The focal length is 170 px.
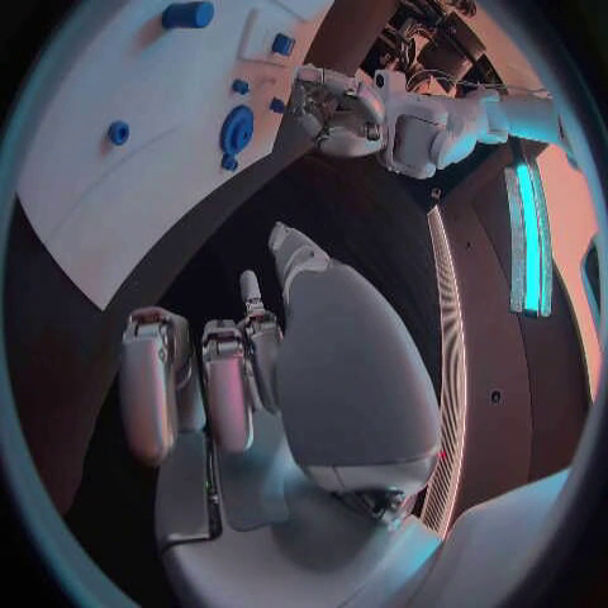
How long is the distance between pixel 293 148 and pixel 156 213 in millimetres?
440

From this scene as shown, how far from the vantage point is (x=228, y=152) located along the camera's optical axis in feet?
0.633

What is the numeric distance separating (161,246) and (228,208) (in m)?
0.173

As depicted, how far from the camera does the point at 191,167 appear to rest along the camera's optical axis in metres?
0.163

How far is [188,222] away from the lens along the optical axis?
0.753 ft

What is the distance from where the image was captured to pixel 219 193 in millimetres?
266

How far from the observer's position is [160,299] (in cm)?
24.9

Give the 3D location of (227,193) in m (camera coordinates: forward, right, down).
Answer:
(0.289, -0.140, -0.173)

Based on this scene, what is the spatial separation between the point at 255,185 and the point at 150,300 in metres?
0.316

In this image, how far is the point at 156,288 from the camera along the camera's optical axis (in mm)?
226

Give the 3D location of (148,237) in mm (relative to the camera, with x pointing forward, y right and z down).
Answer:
(156, -186, -66)

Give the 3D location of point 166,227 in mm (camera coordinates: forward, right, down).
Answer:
(180, -178, -82)

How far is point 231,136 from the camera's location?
17.6cm

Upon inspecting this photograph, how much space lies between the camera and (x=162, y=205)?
153mm

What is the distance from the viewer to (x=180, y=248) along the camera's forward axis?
0.246 meters
